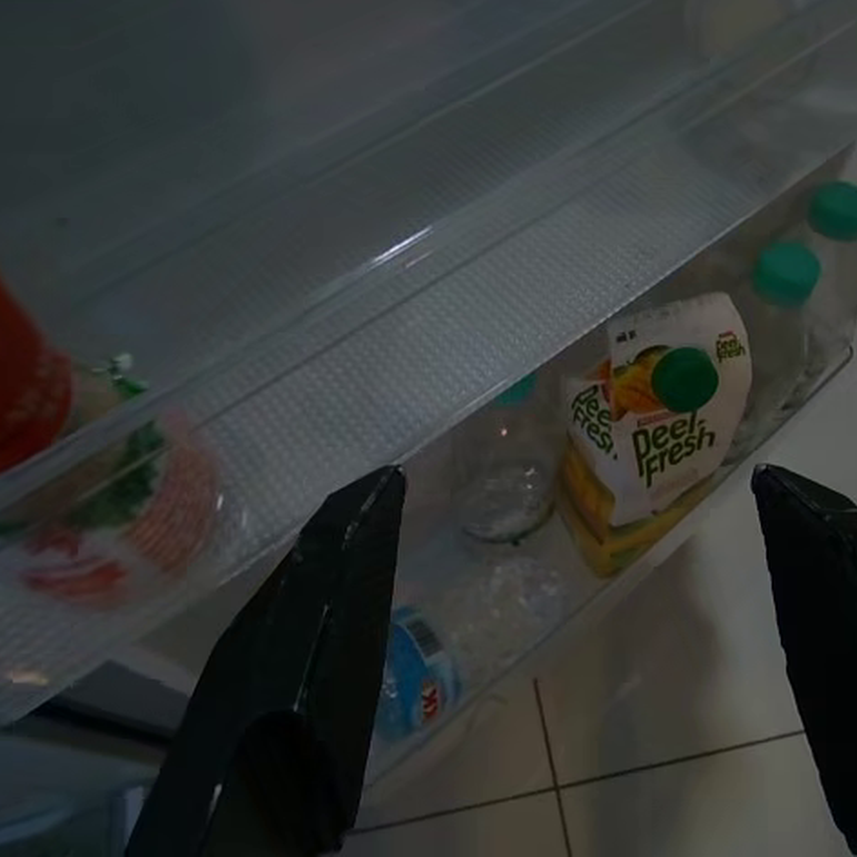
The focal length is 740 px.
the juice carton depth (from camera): 31.6 cm
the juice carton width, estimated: 7.4 cm
